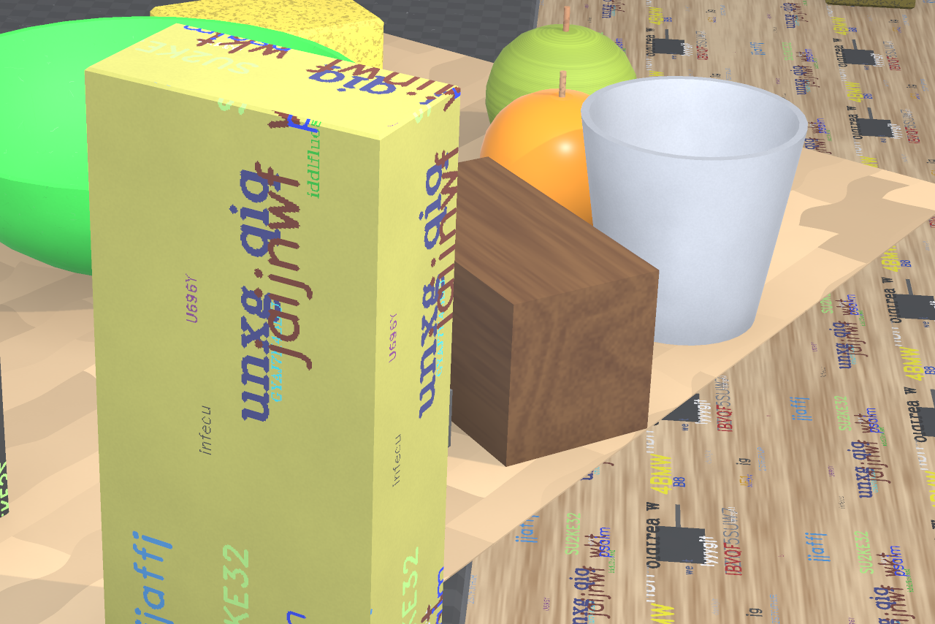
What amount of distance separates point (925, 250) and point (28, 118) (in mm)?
1566

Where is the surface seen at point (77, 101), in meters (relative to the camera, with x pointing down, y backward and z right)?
(-0.085, -0.983, -0.158)

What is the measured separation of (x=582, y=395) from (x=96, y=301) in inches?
8.38

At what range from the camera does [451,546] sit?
0.74m

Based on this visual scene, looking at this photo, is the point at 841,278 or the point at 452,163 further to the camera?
the point at 841,278

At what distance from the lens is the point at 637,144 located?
897 mm

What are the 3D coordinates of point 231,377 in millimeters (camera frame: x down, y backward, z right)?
(17, -617, -60)

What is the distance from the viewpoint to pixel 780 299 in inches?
35.68

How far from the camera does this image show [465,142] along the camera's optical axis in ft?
3.39

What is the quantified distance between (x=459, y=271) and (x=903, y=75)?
213.7 cm

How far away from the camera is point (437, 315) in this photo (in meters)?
0.62

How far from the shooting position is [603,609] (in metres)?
1.80

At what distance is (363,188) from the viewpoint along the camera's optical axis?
57.5 cm

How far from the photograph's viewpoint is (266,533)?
24.89 inches

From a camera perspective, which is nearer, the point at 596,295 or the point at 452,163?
the point at 452,163

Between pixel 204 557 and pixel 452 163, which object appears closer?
pixel 452 163

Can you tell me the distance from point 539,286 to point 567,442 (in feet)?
0.19
